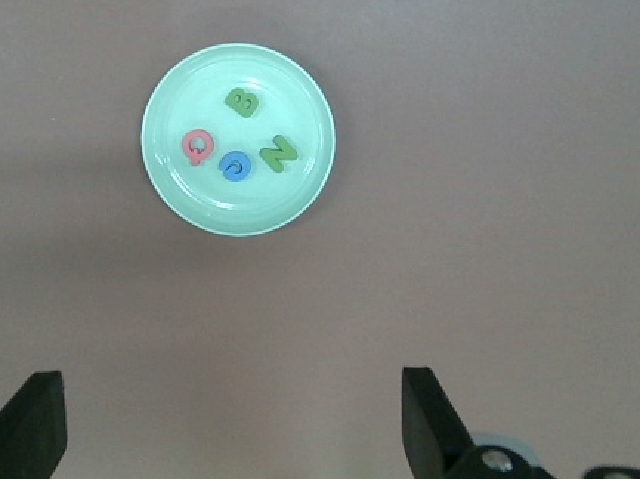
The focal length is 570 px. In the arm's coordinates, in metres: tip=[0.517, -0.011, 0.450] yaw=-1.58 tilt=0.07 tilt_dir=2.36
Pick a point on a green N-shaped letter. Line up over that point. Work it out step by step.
Green N-shaped letter: at (286, 153)
Going straight down, the gripper lands at: (275, 157)
Error right in the image ≈ 0.010 m
Error up in the image ≈ 0.005 m
Image right, in the arm's axes = (cos(yaw), sin(yaw)) = (cos(-1.58), sin(-1.58)) = (-0.009, -1.000)
Image up, in the arm's axes = (-sin(yaw), cos(yaw)) = (1.000, -0.009)
Move = error right * image right + error up * image up = 0.010 * (-0.009, -1.000) + 0.005 * (1.000, -0.009) = (0.005, -0.010) m
New position = tip + move = (0.517, -0.011) + (0.005, -0.010) = (0.522, -0.021) m
Length of the move = sqrt(0.005^2 + (-0.010)^2) = 0.011 m
Already lined up (within 0.02 m)? 0.011 < 0.02, so yes
